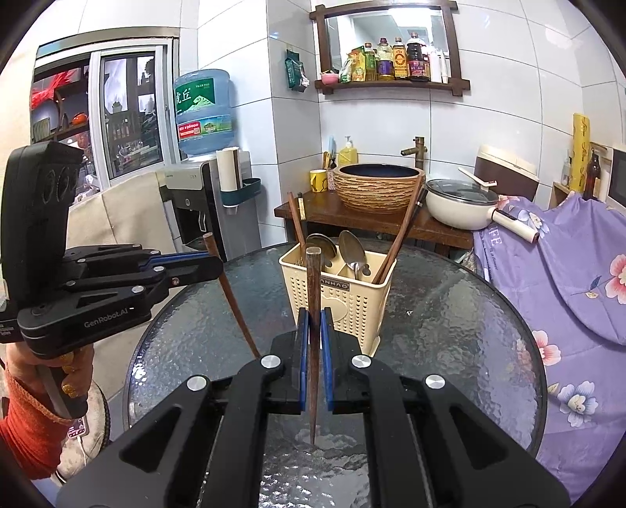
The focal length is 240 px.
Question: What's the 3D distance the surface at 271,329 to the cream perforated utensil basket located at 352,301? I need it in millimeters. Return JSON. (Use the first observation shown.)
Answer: {"value_mm": 197}

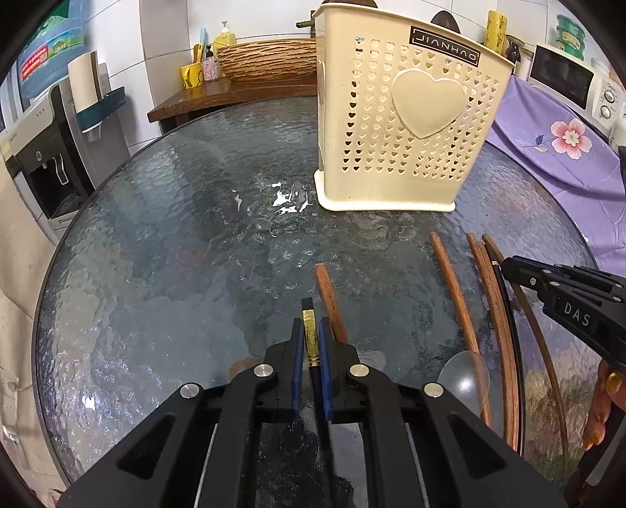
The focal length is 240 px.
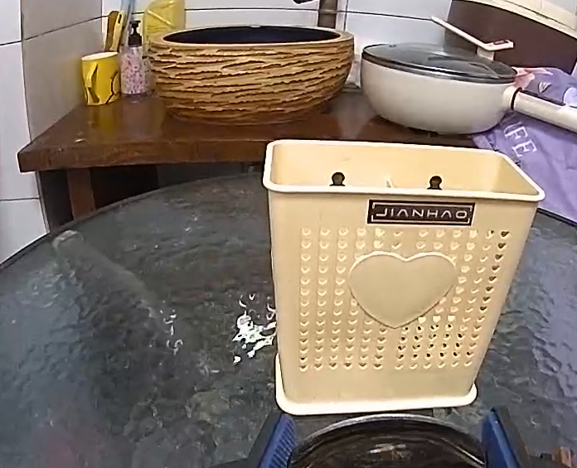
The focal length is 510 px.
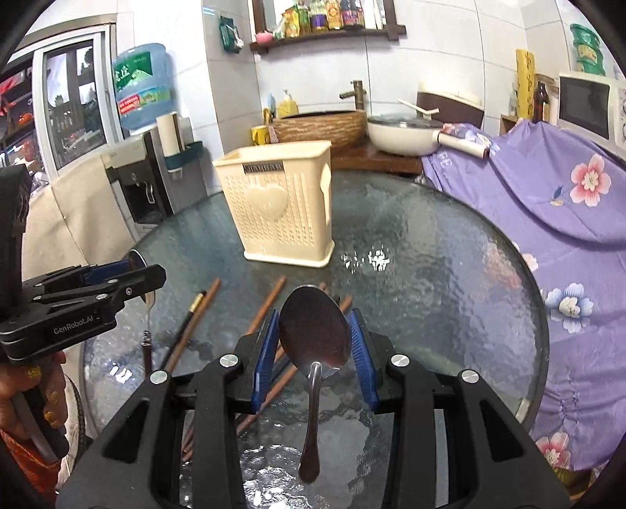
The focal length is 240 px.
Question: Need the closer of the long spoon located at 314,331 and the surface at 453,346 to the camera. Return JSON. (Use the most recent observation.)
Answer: {"value": "long spoon located at 314,331"}

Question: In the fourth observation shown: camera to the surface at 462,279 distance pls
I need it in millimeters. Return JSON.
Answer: {"value_mm": 281}

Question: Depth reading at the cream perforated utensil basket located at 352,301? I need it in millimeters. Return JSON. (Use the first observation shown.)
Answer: {"value_mm": 285}

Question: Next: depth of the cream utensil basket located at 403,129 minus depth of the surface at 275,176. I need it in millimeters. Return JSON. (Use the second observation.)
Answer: {"value_mm": -89}

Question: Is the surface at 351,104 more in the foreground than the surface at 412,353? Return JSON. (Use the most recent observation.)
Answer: {"value": false}

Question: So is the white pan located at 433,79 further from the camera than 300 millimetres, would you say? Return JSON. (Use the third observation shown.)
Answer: {"value": true}

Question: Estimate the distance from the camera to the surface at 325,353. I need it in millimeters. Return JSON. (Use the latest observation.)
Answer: {"value_mm": 112}

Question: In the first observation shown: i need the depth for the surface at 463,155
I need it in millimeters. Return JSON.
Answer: {"value_mm": 919}

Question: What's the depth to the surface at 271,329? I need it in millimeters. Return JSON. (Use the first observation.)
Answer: {"value_mm": 416}

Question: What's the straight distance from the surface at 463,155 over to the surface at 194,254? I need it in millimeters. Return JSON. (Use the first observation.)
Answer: {"value_mm": 1200}

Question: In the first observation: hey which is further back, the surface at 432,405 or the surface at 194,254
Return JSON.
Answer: {"value": "surface at 194,254"}

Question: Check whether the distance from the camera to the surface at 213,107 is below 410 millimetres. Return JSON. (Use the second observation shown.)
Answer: {"value": false}

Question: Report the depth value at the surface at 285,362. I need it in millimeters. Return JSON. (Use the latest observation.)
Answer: {"value_mm": 222}

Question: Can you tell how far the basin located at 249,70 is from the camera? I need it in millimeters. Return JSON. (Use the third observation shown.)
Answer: {"value_mm": 779}

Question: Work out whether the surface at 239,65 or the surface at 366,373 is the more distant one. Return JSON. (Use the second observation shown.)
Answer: {"value": "surface at 239,65"}

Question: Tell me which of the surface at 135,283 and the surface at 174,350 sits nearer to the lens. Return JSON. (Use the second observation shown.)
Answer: {"value": "surface at 174,350"}

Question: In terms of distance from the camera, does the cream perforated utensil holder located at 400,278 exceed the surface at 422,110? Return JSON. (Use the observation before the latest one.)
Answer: {"value": false}

